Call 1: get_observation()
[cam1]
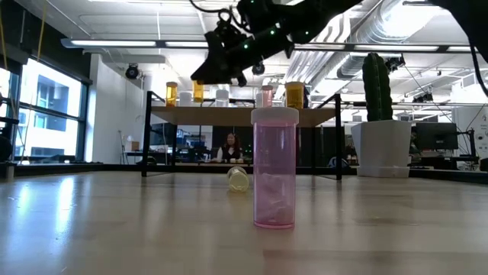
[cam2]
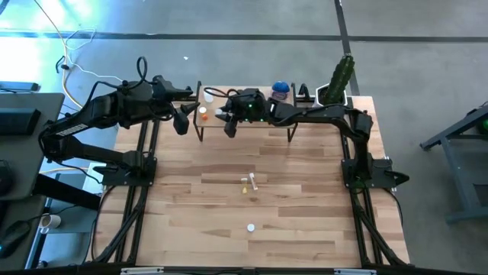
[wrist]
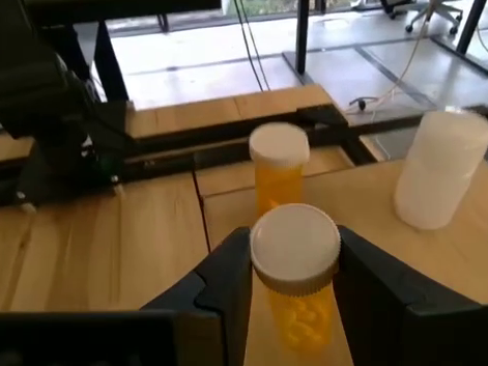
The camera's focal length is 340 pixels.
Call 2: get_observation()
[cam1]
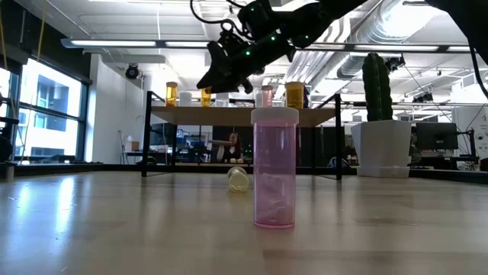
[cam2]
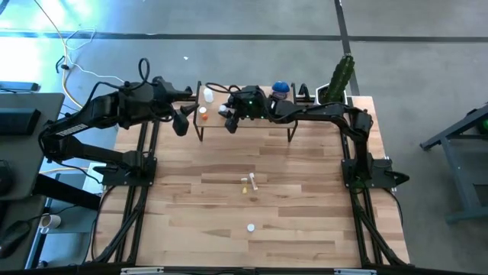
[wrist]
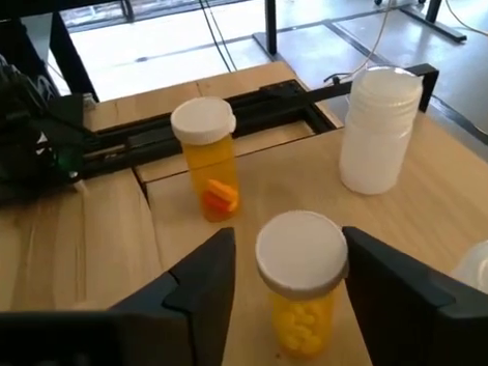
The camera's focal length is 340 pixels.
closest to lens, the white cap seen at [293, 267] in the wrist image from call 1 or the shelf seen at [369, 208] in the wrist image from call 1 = white cap
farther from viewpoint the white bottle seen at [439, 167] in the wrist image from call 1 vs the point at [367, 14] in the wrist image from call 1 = point at [367, 14] in the wrist image from call 1
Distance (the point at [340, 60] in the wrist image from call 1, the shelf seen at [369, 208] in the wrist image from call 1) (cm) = 276.2
